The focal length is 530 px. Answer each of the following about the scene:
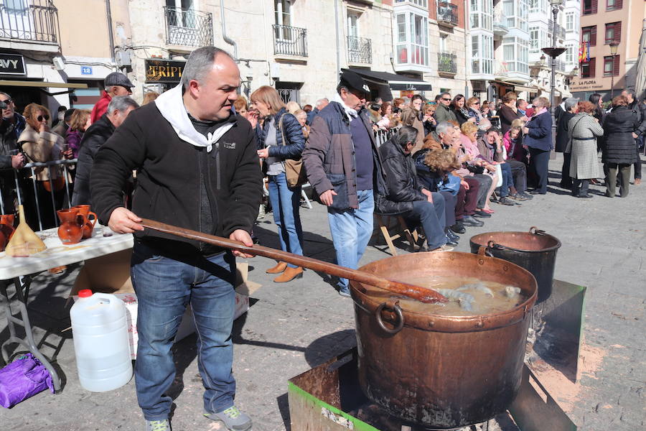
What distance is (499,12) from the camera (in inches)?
1519

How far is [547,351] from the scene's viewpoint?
12.4 feet

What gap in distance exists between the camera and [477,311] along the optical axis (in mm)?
2451

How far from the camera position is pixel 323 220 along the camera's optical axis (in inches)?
334

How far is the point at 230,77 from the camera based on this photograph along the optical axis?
2578mm

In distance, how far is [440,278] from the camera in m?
2.98

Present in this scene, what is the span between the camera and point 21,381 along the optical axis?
3365mm

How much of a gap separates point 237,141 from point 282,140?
106 inches

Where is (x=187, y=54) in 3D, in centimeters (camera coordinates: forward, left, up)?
(1645, 418, 496)

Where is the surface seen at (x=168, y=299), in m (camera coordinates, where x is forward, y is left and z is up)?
(2.70, 0.79, -0.42)

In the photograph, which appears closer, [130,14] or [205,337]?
[205,337]

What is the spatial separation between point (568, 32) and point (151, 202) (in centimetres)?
5819

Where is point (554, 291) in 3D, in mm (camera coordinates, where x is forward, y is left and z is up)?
(3855, -1678, -549)

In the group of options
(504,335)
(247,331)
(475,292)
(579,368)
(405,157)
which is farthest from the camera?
(405,157)

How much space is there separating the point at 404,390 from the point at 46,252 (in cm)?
249

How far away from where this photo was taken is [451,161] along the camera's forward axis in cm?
673

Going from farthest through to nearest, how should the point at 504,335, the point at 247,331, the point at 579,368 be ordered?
the point at 247,331, the point at 579,368, the point at 504,335

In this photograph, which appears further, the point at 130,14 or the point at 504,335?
the point at 130,14

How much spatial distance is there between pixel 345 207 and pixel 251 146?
197cm

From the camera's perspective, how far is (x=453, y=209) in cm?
689

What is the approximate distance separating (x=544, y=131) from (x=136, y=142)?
9419 mm

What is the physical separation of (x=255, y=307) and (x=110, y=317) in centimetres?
156

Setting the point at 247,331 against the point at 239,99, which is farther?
the point at 239,99
